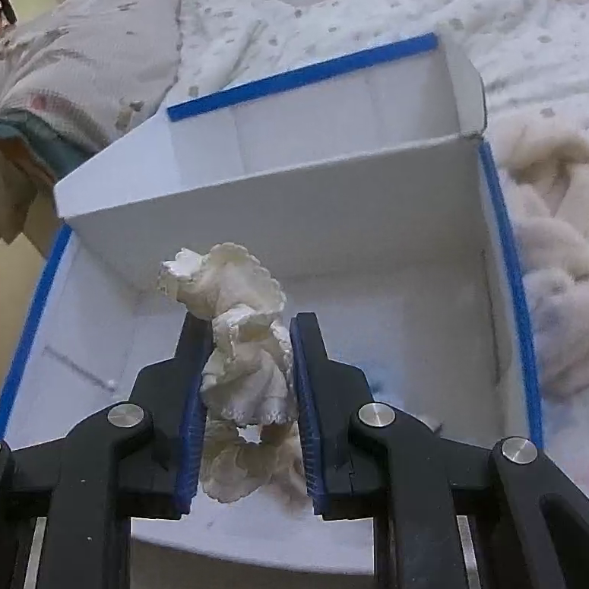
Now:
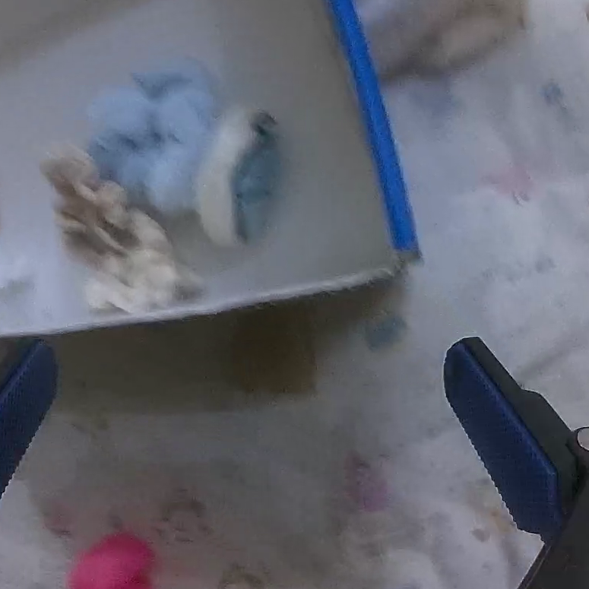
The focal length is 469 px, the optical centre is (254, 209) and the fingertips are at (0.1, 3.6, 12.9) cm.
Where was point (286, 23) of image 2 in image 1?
[461, 347]
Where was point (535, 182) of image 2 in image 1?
out of view
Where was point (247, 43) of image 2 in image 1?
[428, 356]
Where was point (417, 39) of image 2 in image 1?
[553, 374]
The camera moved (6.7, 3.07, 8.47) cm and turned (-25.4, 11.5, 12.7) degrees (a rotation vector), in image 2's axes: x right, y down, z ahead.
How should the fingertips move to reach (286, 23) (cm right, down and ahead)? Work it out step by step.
Match in image 1: (461, 347)
Lens distortion: too large to triangulate
Depth by eye ~ 24.1 cm
Right of the camera ~ 1.8 cm
Down from the camera ~ -10.2 cm
Offset = (right, down, depth) - fingertips = (1.8, -10.2, 24.1) - (0.1, 3.6, 12.9) = (1.7, -13.8, 11.2) cm
Would closing now pinch that exact spot? no
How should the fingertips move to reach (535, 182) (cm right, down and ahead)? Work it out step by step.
Match in image 1: out of view, so can't triangulate
Depth by eye ~ 19.4 cm
Right of the camera ~ 13.4 cm
Down from the camera ~ -1.3 cm
Offset = (right, down, depth) - fingertips = (13.4, -1.3, 19.4) - (0.1, 3.6, 12.9) = (13.3, -4.9, 6.5) cm
Would closing now pinch that exact spot? no
